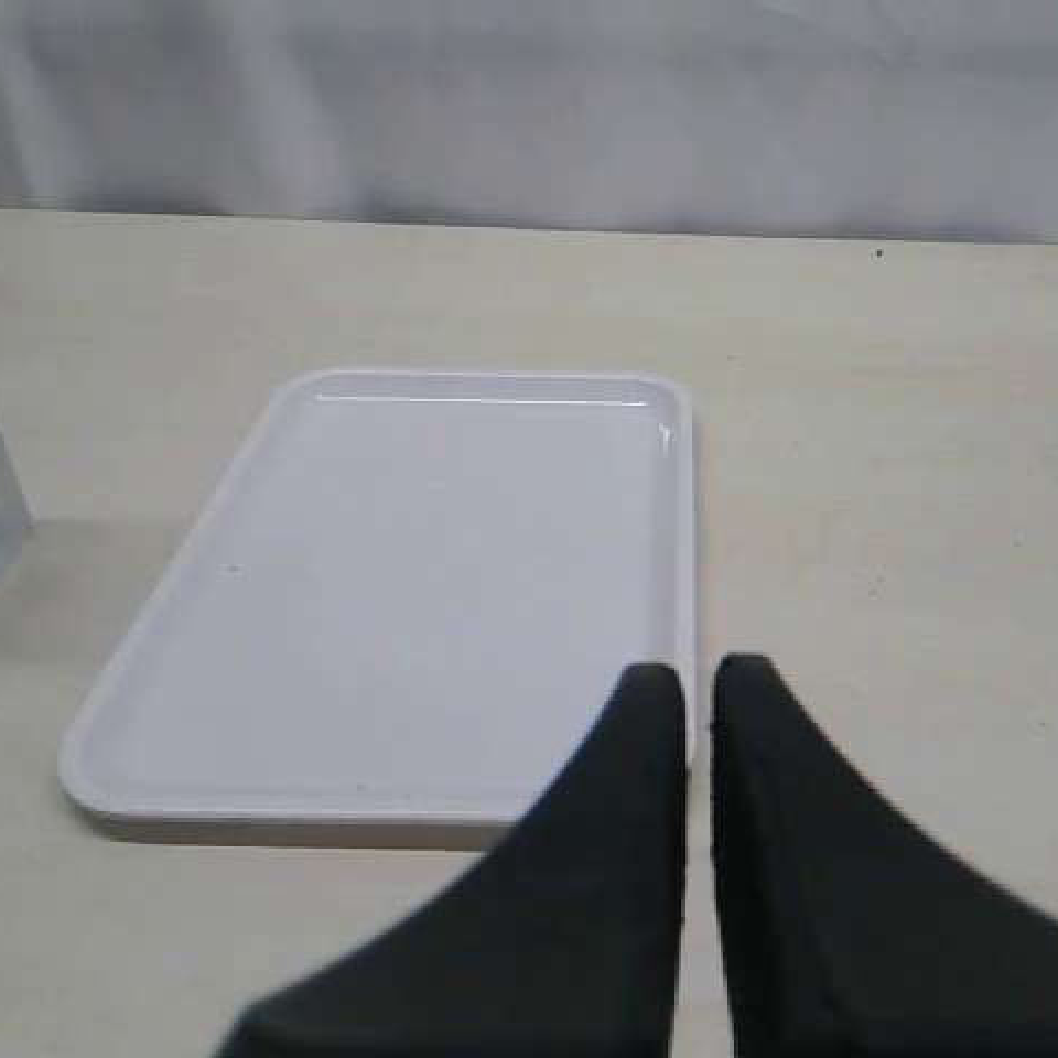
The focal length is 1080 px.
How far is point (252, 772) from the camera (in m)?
0.349
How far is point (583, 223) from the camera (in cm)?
73.9
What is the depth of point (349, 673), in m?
0.385
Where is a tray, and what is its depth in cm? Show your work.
Location: (408, 596)
Edges: (155, 594), (693, 601)
Apparent size = √((693 − 155)² + (601 − 594)²) = 538 px
Real size ≈ 19.9 cm
Depth = focal length × real size ÷ apparent size = 1080 × 19.9 ÷ 538 = 39.9 cm
